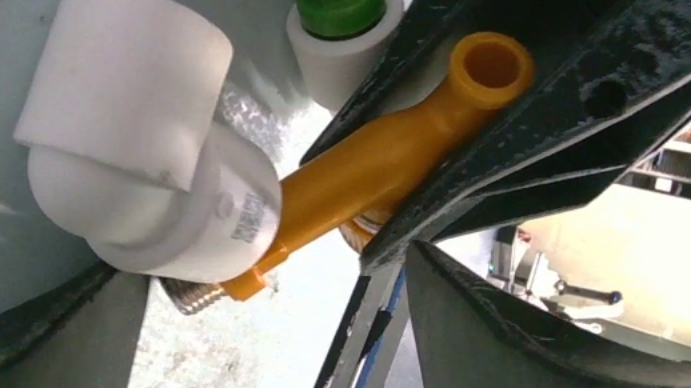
Question: Comparing closeness to the camera, which of these claims is accurate: the white elbow fitting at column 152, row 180 is nearer or the orange faucet is nearer?
Answer: the white elbow fitting is nearer

Question: If the arm must grab whichever item is horizontally nearer the right edge of the image, which does it take, the white elbow fitting or the orange faucet?
Answer: the orange faucet

Question: In a re-render with exponential distance fog, which would show stronger contrast, the white elbow fitting or the orange faucet?
Answer: the white elbow fitting

Question: If we want the orange faucet and the white elbow fitting less likely to touch, which way should the orange faucet be nudged sideways in the picture, right or left?
Answer: right

